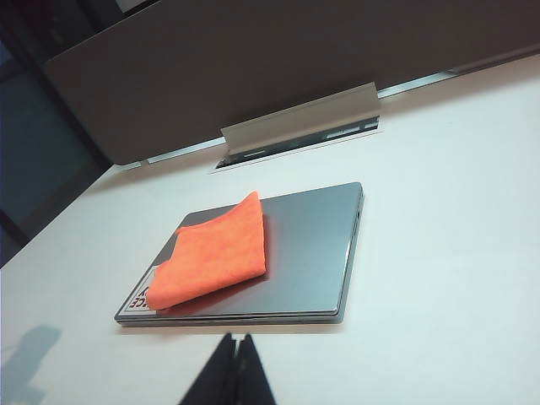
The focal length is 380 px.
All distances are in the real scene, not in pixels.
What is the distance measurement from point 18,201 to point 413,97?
3.377 m

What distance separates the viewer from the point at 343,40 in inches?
29.40

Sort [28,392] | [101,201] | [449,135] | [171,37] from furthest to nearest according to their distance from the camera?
[101,201]
[171,37]
[449,135]
[28,392]

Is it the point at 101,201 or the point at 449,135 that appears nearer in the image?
the point at 449,135

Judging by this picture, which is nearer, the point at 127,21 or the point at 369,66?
the point at 369,66

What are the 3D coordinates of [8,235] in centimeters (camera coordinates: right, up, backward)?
(-213.9, -27.8, -309.6)

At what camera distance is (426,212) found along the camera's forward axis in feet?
1.542

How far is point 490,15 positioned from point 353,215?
0.464 meters

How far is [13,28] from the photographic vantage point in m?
2.557

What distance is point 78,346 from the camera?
545mm

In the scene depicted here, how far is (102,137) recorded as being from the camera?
3.655 feet

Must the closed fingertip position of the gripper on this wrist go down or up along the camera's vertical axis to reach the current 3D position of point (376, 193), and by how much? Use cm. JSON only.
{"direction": "up", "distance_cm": 4.8}

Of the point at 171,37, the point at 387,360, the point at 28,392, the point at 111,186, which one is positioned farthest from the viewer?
the point at 111,186

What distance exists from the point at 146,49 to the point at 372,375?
82.1 cm

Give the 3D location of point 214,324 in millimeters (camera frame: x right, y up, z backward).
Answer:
(-71, -146, -456)

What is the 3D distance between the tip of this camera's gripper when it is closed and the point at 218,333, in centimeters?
37.5

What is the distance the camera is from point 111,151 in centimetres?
114.7

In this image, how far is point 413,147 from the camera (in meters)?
0.606

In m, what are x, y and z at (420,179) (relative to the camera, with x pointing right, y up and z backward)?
(0.201, 0.030, -0.529)

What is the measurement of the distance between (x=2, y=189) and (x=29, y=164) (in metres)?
0.299

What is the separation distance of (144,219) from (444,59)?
674 mm

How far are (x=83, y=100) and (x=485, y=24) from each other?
95.2 cm

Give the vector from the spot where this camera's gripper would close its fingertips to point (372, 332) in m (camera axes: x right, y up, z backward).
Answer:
(0.102, -0.087, -0.270)

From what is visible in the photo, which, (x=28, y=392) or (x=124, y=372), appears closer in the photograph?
(x=124, y=372)

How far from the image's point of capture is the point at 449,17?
2.224 feet

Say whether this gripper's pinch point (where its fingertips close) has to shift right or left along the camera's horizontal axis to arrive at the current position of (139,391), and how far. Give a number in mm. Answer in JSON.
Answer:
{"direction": "left", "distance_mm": 141}

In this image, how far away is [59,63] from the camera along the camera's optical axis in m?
0.963
